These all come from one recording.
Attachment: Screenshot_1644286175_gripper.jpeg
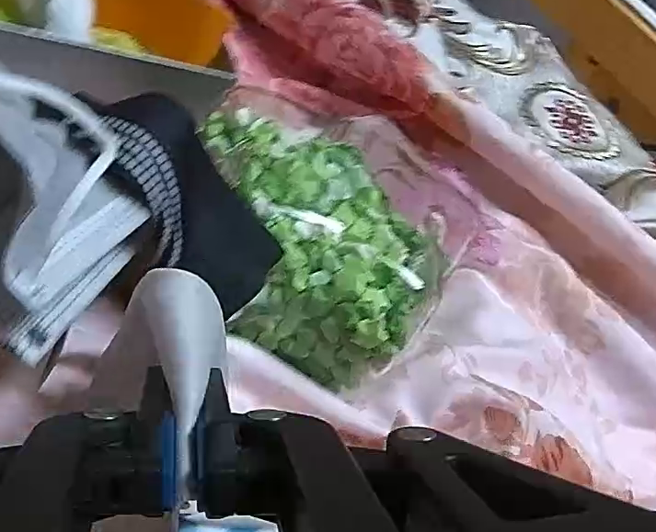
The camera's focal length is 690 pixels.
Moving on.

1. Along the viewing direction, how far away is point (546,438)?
30.5 cm
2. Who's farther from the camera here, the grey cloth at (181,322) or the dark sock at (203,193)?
The dark sock
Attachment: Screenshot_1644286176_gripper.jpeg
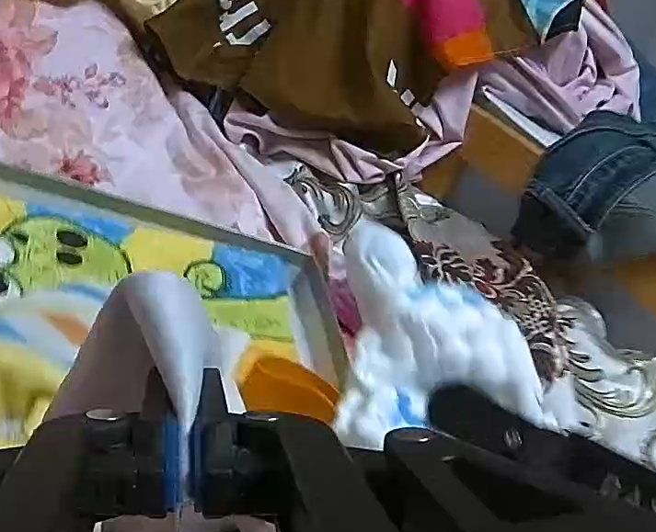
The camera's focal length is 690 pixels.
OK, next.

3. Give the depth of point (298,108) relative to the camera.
69.0 cm
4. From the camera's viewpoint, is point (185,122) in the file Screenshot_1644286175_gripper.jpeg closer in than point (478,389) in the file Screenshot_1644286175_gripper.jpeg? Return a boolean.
True
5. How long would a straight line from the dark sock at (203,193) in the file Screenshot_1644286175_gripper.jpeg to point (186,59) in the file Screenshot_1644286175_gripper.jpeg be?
13.8 cm
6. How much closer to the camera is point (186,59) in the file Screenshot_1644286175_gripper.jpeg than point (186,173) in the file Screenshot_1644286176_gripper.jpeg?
32.4 cm
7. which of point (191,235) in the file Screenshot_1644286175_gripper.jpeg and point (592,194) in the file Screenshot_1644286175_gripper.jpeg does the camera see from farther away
Point (592,194) in the file Screenshot_1644286175_gripper.jpeg
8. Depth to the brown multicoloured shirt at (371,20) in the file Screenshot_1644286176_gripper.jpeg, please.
68.1 cm
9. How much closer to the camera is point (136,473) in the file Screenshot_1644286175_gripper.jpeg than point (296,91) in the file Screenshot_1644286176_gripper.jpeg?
59.6 cm
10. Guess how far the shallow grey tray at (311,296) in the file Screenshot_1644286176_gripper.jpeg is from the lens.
57.0 cm
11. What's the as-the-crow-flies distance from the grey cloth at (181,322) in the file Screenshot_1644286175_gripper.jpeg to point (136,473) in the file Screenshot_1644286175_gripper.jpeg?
3.8 cm
